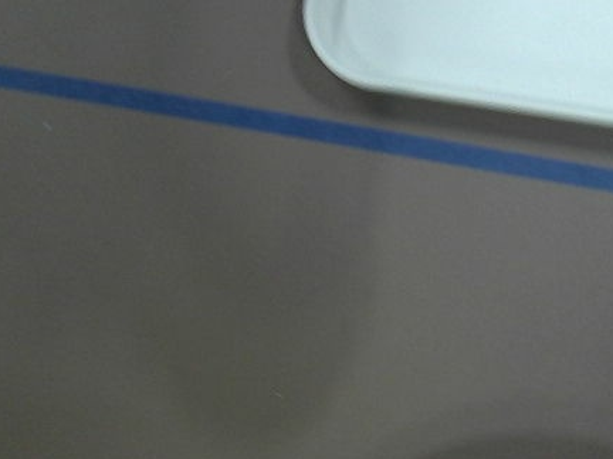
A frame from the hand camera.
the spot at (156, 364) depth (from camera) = 26 cm.
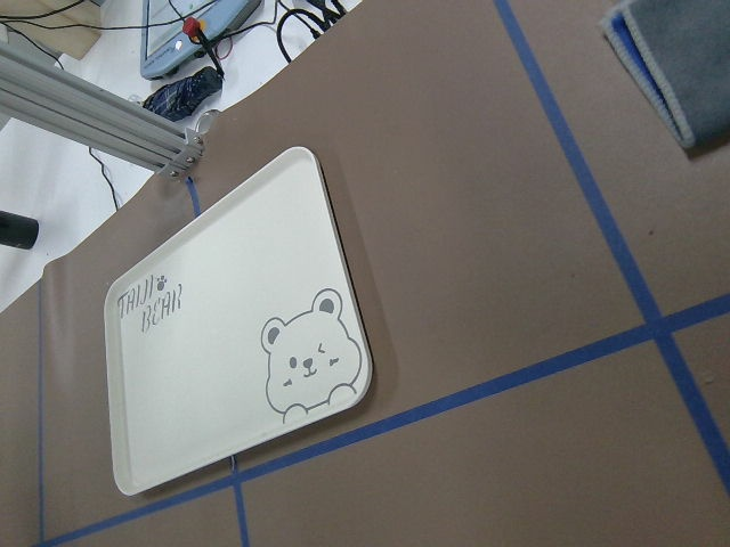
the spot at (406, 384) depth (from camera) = 42 cm.
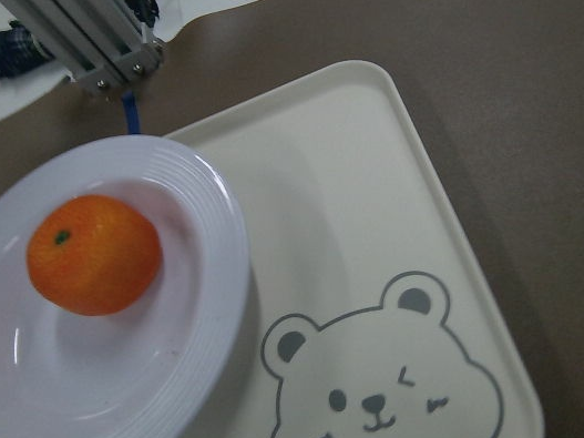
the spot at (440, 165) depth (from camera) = 30 cm.
